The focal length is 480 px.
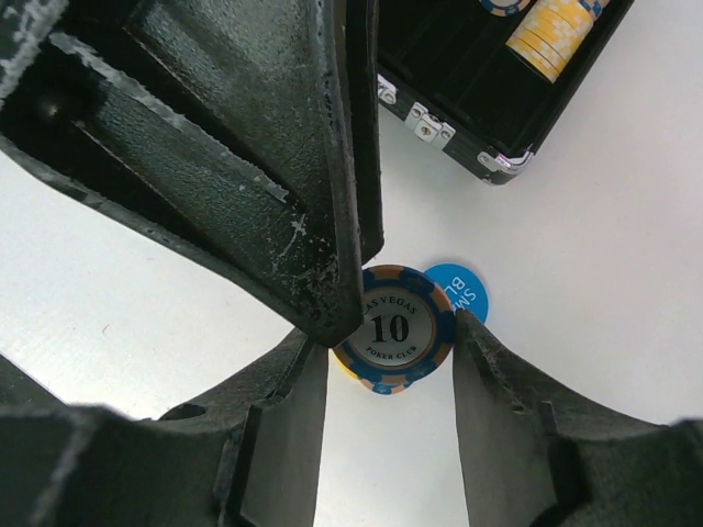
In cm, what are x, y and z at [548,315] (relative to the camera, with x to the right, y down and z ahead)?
(12.7, 3.4, 29.4)

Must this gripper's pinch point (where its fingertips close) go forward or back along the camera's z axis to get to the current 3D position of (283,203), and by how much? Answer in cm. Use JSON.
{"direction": "back", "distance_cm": 5.0}

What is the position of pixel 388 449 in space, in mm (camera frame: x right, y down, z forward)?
(22, 107, 272)

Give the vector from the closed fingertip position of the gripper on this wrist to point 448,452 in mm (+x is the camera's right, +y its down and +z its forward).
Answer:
(44, 95, 126)

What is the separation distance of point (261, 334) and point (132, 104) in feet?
0.642

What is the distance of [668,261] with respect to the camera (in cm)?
30.9

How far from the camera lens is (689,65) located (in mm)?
336

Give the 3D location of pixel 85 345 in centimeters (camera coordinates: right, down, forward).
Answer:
(-14.0, 4.3, 26.3)

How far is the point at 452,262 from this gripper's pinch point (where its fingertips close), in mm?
153

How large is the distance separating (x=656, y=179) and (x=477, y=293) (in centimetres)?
16.5

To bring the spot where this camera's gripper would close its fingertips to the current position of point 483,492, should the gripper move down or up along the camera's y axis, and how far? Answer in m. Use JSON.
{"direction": "down", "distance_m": 0.026}

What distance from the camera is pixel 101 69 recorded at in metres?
0.083

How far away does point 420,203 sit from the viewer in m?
0.295

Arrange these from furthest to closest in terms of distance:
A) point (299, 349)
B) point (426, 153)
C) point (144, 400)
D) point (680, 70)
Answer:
point (680, 70) > point (426, 153) > point (144, 400) > point (299, 349)

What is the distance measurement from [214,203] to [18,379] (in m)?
0.224

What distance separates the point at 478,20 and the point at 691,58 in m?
0.183

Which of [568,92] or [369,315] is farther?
[568,92]

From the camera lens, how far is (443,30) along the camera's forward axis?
0.291 metres

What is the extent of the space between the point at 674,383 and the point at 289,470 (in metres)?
0.318

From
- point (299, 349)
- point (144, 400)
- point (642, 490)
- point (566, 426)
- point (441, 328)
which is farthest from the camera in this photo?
point (144, 400)

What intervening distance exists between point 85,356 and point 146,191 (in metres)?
0.201

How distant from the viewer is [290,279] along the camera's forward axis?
0.348 feet

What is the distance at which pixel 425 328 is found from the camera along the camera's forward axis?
140 mm

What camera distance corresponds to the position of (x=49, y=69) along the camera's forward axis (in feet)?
0.266

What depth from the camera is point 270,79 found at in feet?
0.288

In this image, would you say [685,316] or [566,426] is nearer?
[566,426]

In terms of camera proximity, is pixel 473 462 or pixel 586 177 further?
pixel 586 177
